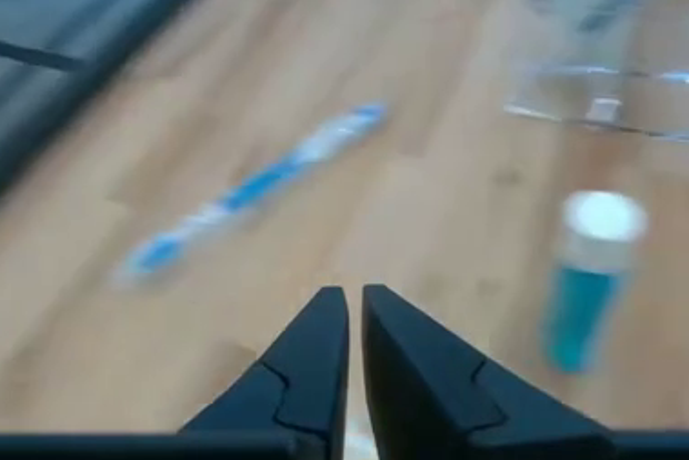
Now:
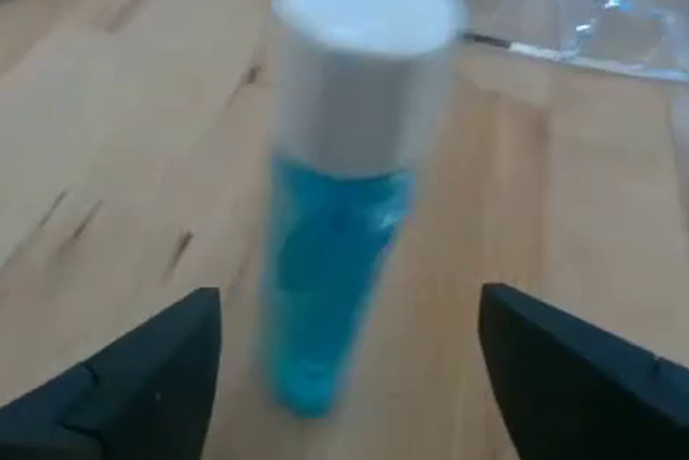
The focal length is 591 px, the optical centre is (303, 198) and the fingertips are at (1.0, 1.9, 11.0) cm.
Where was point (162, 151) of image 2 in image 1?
[465, 234]
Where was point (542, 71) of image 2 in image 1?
out of view
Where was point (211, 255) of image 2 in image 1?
[508, 292]
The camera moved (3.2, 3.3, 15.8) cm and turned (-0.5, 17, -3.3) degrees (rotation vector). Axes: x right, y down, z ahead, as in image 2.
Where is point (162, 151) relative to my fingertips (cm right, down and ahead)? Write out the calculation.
Match in image 1: (465, 234)
Lens distortion: small
Corrected for the turn = (465, 234) rotated by (0.5, -17, 3.3) degrees = (284, 232)
Disparity in x = 284 − 162 = 122 px
Pixels from centre = 284 − 303 = -19 px
Depth = (focal length × move right − pixels from centre × move ahead) / disparity = (591 × 3.2 − (-19) × 15.8) / 122 = (1891.2 − (-300.2)) / 122 = 2191.4 / 122 = 18.0 cm
Right of the camera = (x − centre x) × depth / focal length = (162 − 303) × 18.0 / 591 = -4.3 cm
Down from the camera = (y − centre y) × depth / focal length = (151 − 198) × 18.0 / 591 = -1.4 cm
Offset = (right, down, depth) − fingertips = (-4.3, -1.4, 18.0) − (1.0, 1.9, 11.0) = (-5.3, -3.3, 7.0) cm
Between the fingers? no
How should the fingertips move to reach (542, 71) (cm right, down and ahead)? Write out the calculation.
Match in image 1: out of view, so can't triangulate
Depth by eye ≈ 22.6 cm
Right of the camera = (x − centre x) × depth / focal length = (542 − 303) × 22.6 / 591 = 9.1 cm
Down from the camera = (y − centre y) × depth / focal length = (71 − 198) × 22.6 / 591 = -4.9 cm
Offset = (right, down, depth) − fingertips = (9.1, -4.9, 22.6) − (1.0, 1.9, 11.0) = (8.1, -6.8, 11.6) cm
Between the fingers? no
